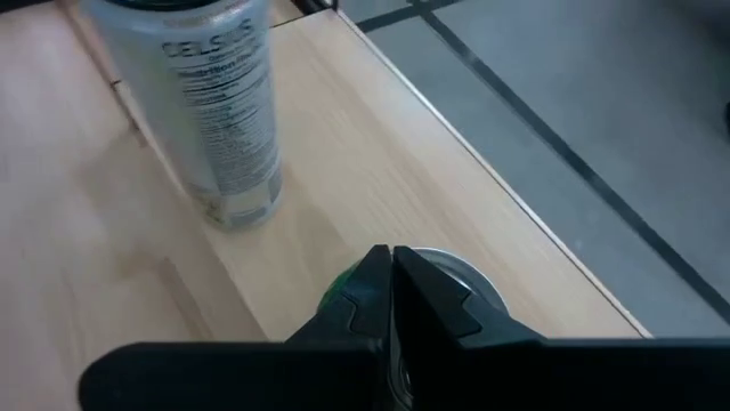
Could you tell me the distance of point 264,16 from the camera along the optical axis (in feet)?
0.392

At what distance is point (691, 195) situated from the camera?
56.22 inches

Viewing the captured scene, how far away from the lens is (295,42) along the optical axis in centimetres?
30.7

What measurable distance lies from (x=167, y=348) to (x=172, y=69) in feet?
0.334

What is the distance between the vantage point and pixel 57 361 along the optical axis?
22.5 centimetres

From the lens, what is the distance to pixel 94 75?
32.0cm

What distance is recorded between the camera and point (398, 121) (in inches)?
11.34

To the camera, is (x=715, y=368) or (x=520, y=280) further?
(x=520, y=280)

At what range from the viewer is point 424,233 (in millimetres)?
249

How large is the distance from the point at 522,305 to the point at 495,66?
1569mm

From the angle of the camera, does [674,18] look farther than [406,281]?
Yes

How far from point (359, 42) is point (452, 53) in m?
1.412

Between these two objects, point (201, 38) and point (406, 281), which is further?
point (201, 38)

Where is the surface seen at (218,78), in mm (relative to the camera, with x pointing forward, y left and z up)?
(120, 48, 41)

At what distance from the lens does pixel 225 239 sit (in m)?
0.228

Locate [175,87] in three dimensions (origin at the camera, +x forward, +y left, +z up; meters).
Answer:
(0.118, 0.061, 0.038)

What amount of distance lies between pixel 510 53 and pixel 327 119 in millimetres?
1635
